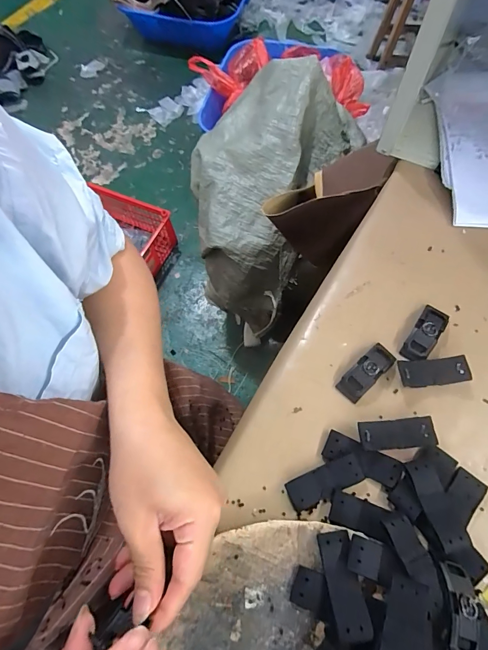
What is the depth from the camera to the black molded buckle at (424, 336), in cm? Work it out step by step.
Edges: (439, 310), (408, 360)
Physical size across the line of sight ≈ 5.9 cm
Apparent size = √((439 − 408)² + (360 − 310)²) = 59 px
Focal length ≈ 350 px
Depth = focal length × physical size ÷ apparent size = 350 × 5.9 ÷ 59 = 35.0 cm
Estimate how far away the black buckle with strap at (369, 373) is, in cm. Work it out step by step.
Edges: (387, 350), (343, 395)
Physical size across the line of sight ≈ 6.2 cm
Apparent size = √((387 − 343)² + (395 − 350)²) = 63 px
Depth = focal length × physical size ÷ apparent size = 350 × 6.2 ÷ 63 = 34.4 cm
